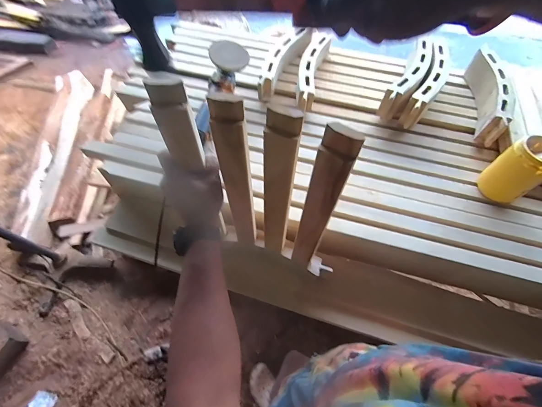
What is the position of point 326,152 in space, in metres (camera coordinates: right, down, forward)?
(0.063, -0.058, 0.314)

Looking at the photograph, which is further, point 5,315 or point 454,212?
point 5,315

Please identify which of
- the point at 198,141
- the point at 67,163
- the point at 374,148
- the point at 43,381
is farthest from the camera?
the point at 67,163

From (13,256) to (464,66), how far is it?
2.257 metres

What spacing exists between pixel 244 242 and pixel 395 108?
1.780 ft

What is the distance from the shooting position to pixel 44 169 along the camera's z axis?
1.597m

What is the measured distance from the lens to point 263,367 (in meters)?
1.235

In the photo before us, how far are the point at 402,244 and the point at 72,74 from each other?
2454 mm

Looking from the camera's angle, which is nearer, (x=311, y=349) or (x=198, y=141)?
(x=198, y=141)

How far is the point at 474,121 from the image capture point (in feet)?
2.623

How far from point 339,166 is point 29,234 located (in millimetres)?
1755

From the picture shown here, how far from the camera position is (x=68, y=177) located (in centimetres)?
159.8

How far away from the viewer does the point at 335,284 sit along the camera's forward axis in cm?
65.8

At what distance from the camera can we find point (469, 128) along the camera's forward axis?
0.792m

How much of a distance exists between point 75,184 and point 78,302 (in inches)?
26.03

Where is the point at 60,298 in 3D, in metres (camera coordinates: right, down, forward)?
(-1.069, 0.479, 1.393)

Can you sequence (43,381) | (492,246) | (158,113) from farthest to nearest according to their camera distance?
(43,381) > (492,246) > (158,113)

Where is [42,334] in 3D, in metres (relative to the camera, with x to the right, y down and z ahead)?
(-1.094, 0.627, 1.314)

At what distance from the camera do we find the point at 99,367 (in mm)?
1253

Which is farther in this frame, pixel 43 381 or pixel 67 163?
pixel 67 163

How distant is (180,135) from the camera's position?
1.168 feet

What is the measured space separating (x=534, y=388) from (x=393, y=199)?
495 mm

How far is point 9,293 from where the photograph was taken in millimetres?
1407
